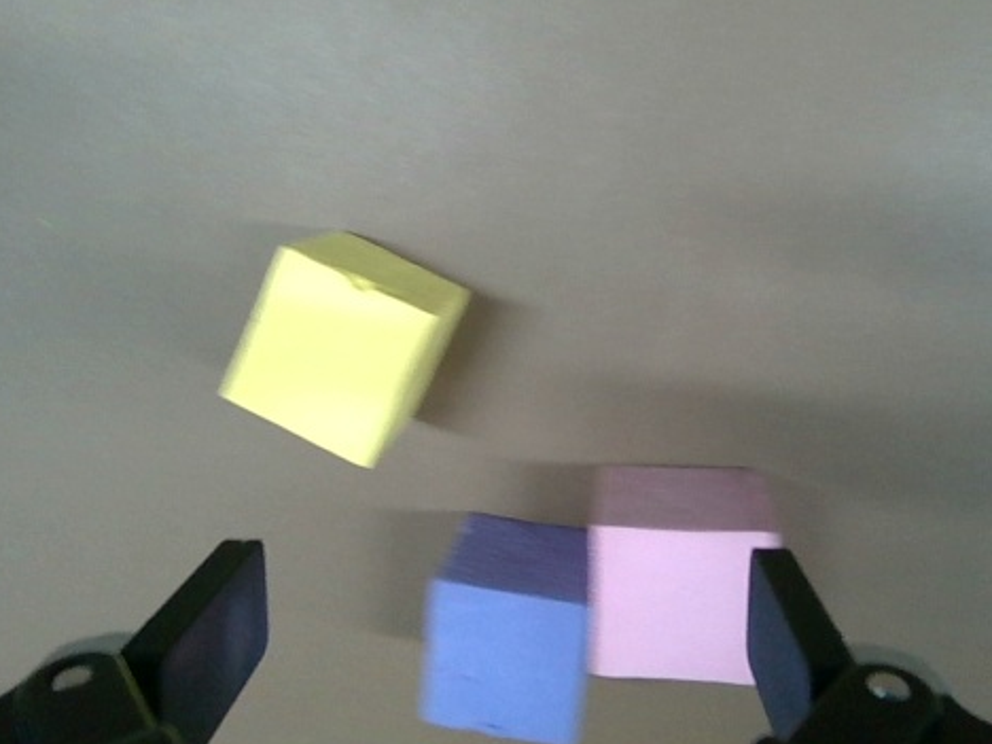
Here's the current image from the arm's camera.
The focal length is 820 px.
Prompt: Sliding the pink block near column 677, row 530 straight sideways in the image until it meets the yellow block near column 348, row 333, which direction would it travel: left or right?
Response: left

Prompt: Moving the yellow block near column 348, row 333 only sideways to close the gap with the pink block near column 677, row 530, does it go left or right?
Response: right

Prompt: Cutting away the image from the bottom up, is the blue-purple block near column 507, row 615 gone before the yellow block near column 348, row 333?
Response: yes

